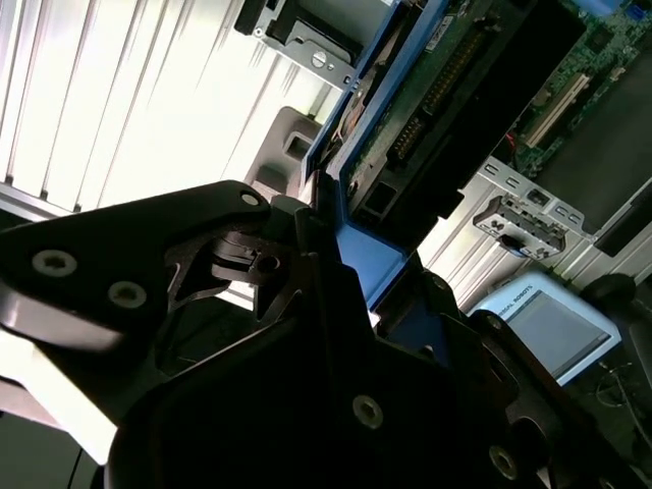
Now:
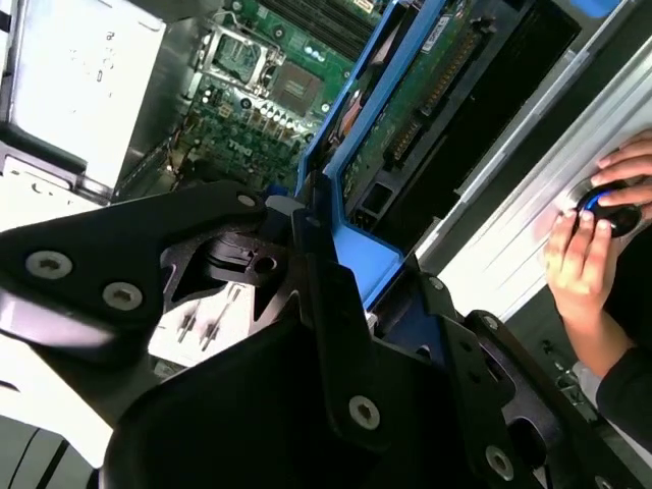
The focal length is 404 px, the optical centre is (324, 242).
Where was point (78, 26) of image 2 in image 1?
out of view
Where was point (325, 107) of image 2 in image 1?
hidden
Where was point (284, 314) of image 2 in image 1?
on the gripper
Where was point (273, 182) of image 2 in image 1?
hidden
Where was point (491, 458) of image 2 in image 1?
on the gripper
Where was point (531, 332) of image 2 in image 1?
hidden
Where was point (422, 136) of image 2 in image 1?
moved
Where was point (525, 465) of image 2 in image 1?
on the gripper
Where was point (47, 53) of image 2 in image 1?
out of view
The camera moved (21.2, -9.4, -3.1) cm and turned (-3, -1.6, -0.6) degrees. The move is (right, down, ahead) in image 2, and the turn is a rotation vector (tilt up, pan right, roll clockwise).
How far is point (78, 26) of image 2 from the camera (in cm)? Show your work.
In image 1: out of view, so can't triangulate
Estimated depth ≈ 24.6 cm
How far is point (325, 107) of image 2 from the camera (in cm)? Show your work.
In image 1: hidden, so can't triangulate
Estimated depth ≈ 40.9 cm
